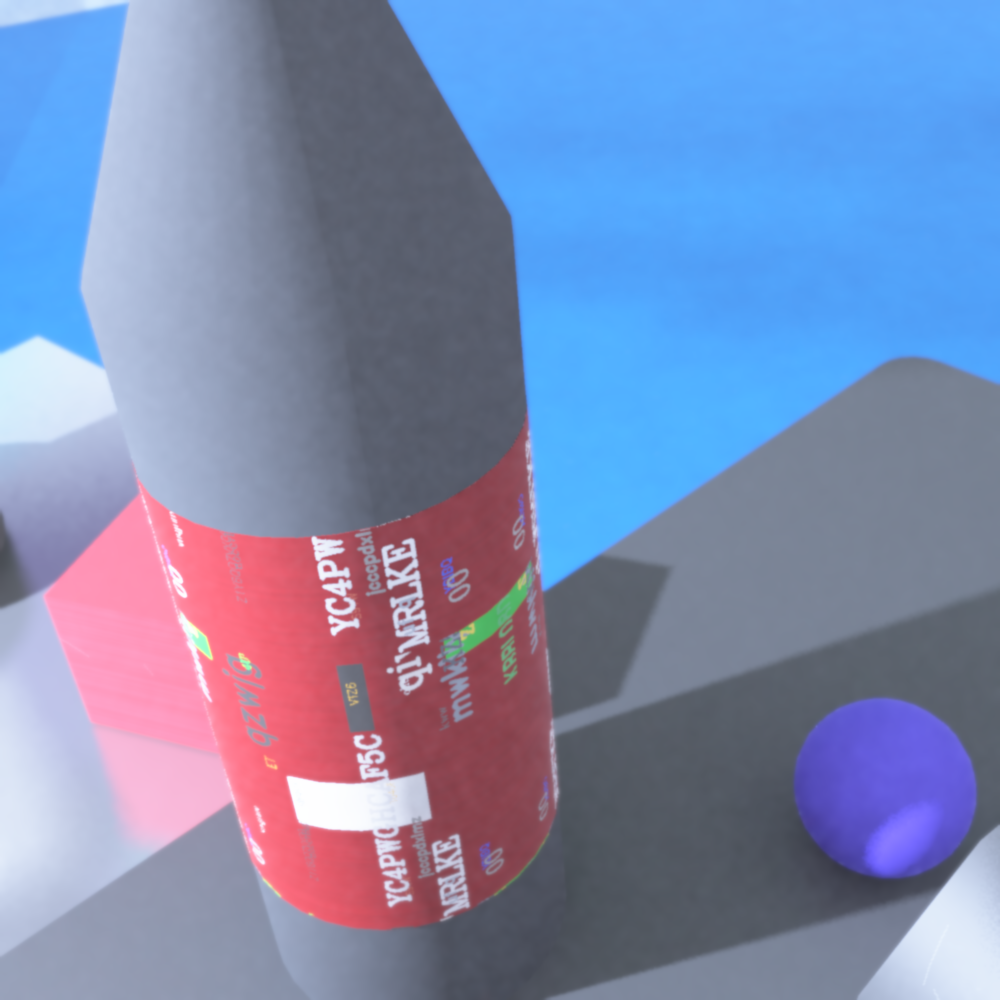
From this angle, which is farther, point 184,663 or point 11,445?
point 11,445

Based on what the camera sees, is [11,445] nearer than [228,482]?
No

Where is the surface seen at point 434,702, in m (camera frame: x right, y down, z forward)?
(-0.013, 0.039, 0.254)

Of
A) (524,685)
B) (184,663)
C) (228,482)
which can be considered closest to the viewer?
(228,482)

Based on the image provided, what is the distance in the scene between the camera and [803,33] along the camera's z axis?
2.769m

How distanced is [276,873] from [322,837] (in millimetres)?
27

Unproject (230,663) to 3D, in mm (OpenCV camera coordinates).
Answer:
(-51, 31, 252)

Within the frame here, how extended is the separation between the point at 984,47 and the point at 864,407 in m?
2.419

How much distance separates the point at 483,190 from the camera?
22.3cm

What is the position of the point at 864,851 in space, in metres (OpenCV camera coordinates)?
(0.087, 0.084, 0.318)

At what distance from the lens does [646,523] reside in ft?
1.518

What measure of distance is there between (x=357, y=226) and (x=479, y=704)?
0.103 meters

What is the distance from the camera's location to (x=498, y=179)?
7.527ft

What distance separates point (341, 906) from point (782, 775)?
13.9cm

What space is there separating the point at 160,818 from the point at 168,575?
145 mm

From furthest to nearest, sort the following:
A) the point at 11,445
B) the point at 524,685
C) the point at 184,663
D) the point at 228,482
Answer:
the point at 11,445, the point at 184,663, the point at 524,685, the point at 228,482

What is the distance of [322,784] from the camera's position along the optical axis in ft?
0.865

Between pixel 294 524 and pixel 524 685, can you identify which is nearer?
pixel 294 524

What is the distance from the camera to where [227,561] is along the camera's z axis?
0.233 meters

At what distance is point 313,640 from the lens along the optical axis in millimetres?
240

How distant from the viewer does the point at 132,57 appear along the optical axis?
7.96 inches

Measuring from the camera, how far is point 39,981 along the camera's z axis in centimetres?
33.4

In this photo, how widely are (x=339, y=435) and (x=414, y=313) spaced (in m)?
0.023
